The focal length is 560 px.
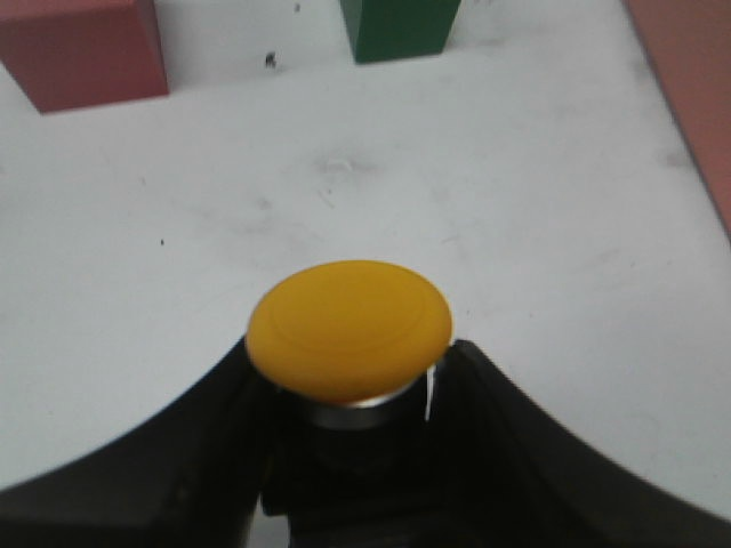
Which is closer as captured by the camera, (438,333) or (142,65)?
(438,333)

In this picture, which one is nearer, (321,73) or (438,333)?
(438,333)

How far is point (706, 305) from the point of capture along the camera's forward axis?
272mm

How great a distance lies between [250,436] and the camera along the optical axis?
0.09 meters

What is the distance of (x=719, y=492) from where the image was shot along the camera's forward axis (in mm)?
242

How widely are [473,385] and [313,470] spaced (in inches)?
1.43

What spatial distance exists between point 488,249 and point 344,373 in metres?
0.18

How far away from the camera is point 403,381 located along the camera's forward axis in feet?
0.33

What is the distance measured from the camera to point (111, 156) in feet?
0.87

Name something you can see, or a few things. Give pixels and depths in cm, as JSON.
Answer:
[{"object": "button", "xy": [348, 331], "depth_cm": 10.3}]

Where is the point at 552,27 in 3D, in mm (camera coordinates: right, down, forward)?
(105, -125, 319)

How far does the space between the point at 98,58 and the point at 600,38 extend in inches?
10.29

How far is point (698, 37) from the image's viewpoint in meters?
0.27

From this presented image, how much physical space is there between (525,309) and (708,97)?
5.49 inches

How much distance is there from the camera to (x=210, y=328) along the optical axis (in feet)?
0.80

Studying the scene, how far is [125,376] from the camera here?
23.3 centimetres

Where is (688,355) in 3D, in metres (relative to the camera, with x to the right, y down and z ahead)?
(0.149, 0.050, 0.262)

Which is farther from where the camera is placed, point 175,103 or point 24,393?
point 175,103
